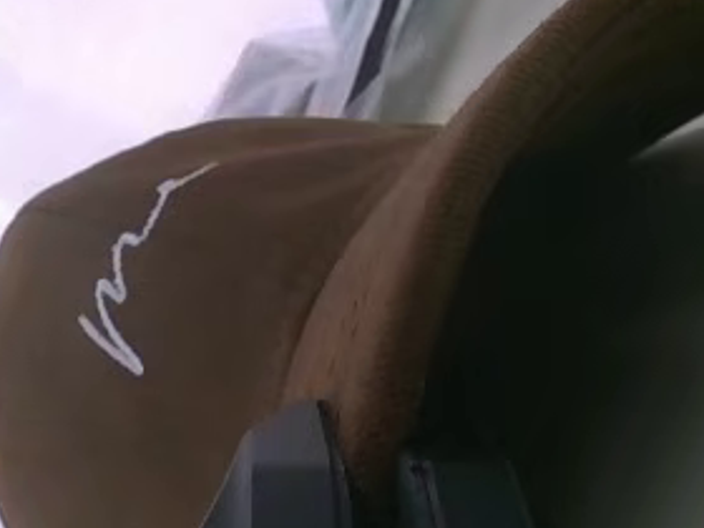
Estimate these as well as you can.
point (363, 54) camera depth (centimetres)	42.8
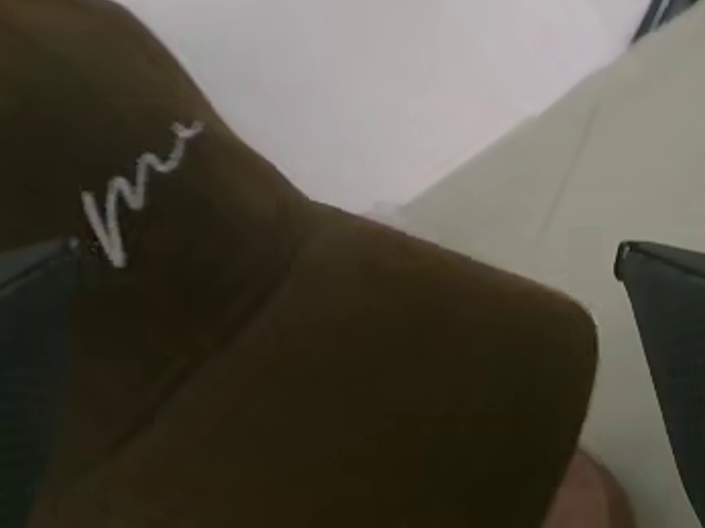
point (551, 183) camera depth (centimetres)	55.5
